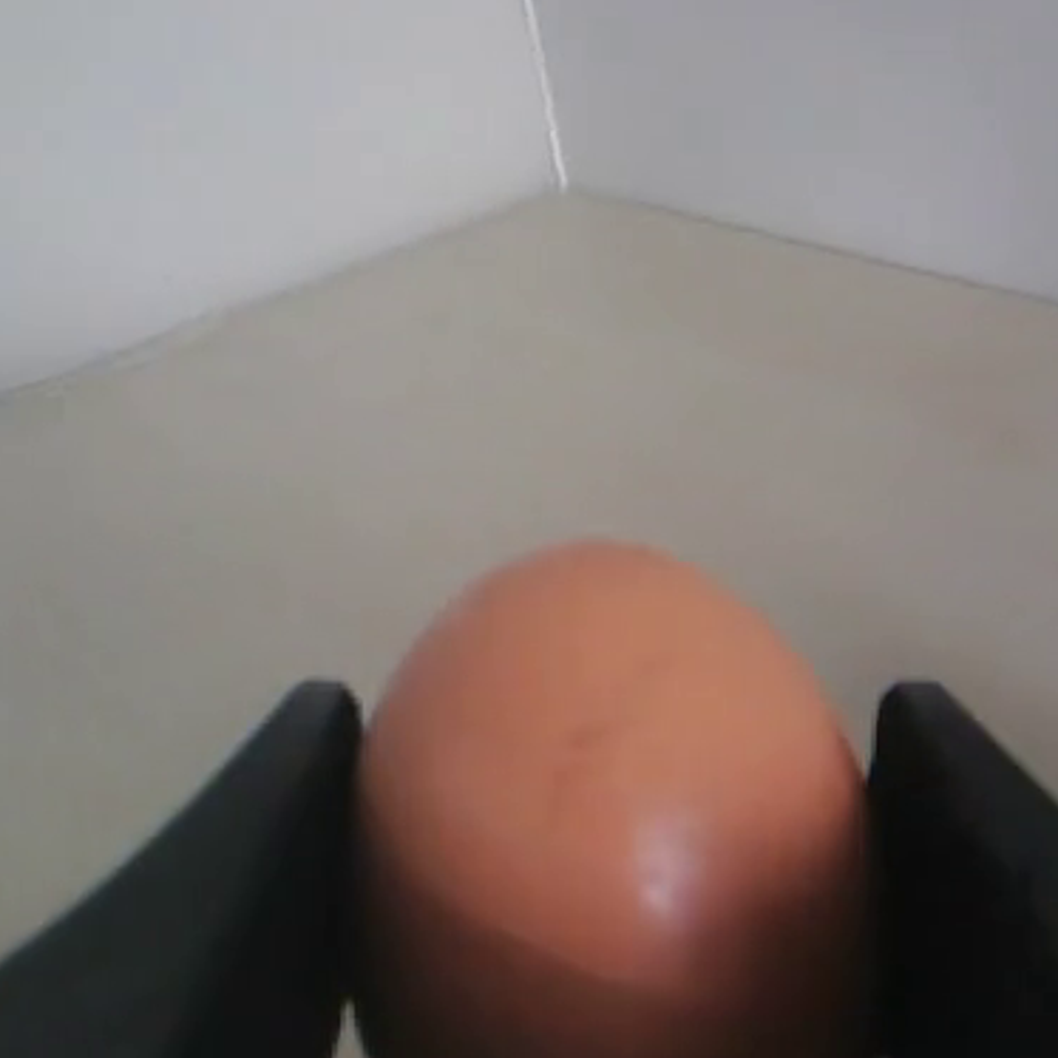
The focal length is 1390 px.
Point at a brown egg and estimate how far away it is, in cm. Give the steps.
Location: (616, 894)
Endpoints: (361, 846), (863, 846)
Size in pixels = 863 - 361 = 502 px
Physical size ≈ 3.8 cm
Distance = focal length * physical size / size in pixels = 1390 * 3.8 / 502 = 10.5 cm
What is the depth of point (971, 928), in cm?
9.2
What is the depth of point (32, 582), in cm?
48.8
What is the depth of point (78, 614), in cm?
46.2
